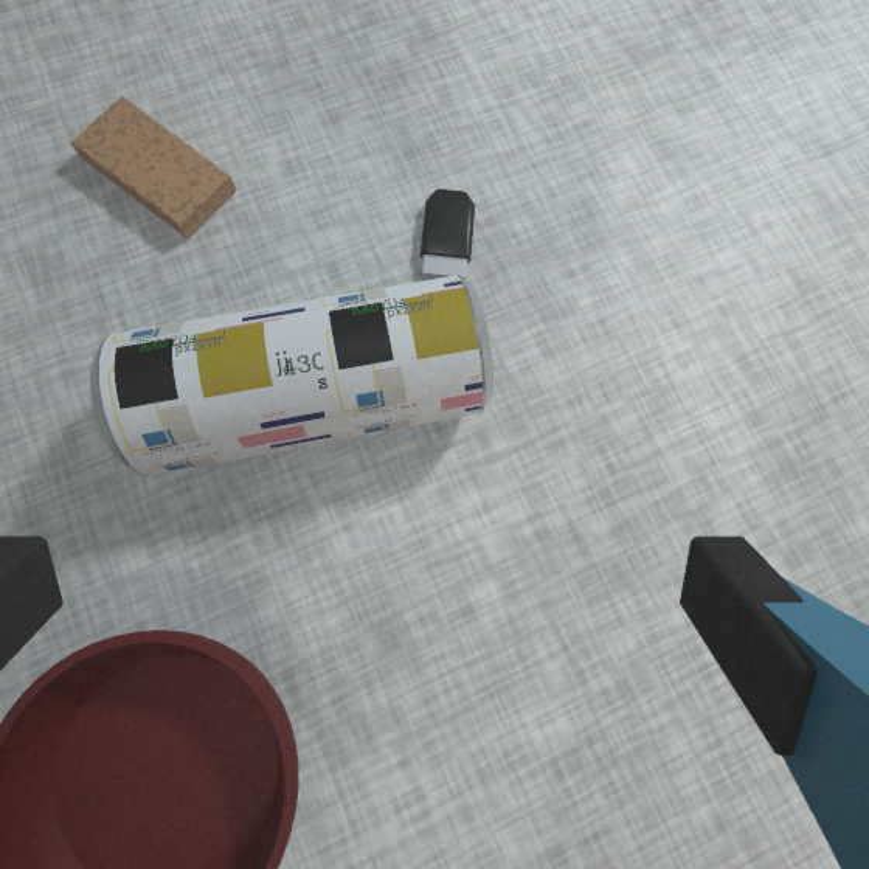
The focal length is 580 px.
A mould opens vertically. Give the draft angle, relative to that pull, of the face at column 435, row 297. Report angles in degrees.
65 deg

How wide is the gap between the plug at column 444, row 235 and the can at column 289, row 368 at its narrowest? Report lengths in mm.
19 mm

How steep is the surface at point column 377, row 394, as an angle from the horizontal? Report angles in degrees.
45 deg

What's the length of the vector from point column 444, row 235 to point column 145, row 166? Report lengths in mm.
133 mm

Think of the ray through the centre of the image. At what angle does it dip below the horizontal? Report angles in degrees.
77 deg

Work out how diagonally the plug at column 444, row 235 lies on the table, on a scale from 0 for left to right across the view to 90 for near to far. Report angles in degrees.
85 deg

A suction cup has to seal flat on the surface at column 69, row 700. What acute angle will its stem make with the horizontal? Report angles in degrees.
26 deg

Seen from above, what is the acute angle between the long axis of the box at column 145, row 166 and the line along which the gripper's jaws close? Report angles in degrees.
38 deg

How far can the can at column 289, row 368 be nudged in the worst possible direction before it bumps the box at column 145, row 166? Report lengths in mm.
56 mm

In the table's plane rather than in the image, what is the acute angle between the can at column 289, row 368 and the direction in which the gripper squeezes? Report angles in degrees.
12 deg

